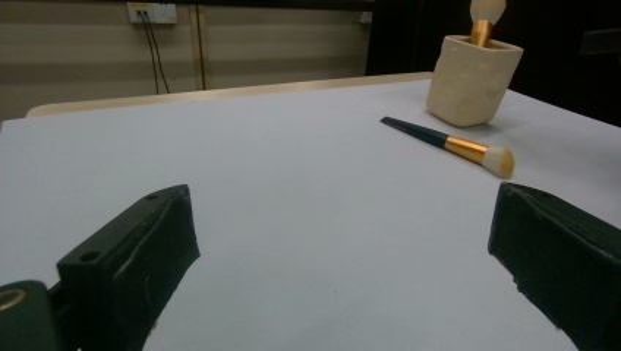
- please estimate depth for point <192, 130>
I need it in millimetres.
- 366 millimetres from the camera.
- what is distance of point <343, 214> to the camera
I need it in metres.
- I'd estimate 0.268 metres.
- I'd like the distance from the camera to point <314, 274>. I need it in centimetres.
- 21.4 centimetres from the camera.
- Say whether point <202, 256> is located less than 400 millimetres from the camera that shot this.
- Yes.
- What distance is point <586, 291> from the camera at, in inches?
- About 2.4 inches from the camera.
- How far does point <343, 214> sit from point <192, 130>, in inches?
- About 8.2 inches apart.
